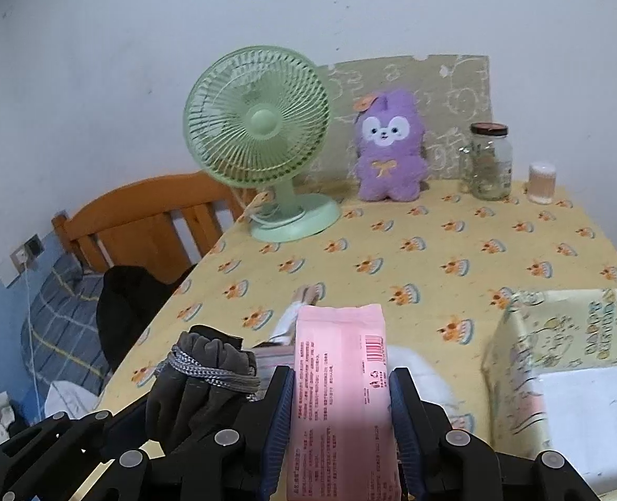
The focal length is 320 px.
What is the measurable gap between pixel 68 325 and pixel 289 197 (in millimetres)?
833

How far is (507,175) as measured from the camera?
1.643 feet

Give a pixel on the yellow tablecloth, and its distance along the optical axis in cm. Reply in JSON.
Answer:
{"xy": [449, 260], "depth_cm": 40.1}

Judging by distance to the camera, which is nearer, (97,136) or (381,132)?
(381,132)

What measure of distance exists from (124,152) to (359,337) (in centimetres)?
96.9

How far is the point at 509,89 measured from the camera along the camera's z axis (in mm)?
508

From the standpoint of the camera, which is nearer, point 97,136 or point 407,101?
point 407,101

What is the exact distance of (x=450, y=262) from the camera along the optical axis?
0.40 metres

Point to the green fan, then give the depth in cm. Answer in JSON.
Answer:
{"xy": [258, 119], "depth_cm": 40.9}

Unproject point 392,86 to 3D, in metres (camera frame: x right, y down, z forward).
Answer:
(0.161, -0.343, 0.586)

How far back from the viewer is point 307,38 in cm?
57.3

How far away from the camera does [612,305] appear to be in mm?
159

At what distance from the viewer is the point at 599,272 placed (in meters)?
0.30

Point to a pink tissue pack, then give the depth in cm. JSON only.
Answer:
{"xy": [342, 407], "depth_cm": 10.5}

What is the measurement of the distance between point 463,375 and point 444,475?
22.4 cm

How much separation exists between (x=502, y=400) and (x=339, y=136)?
61.7 centimetres

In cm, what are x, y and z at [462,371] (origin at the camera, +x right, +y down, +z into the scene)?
(13.9, 10.7, 25.4)

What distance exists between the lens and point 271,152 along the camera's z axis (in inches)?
17.54

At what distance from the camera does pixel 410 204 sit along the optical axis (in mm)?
575

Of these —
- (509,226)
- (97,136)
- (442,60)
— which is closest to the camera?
(509,226)
